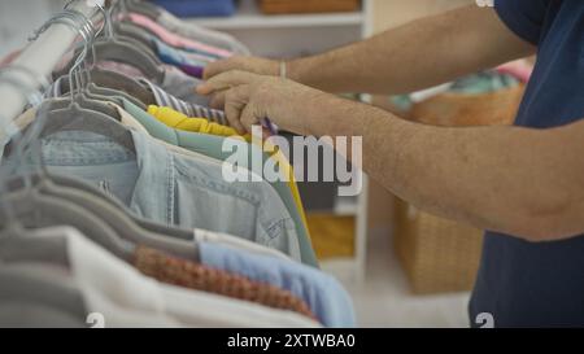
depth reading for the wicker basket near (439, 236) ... 8.6 feet
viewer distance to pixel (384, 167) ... 4.1 feet
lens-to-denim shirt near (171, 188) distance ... 4.3 feet
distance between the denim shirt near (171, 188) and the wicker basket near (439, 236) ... 4.7 feet
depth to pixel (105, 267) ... 3.3 feet
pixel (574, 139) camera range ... 3.8 feet
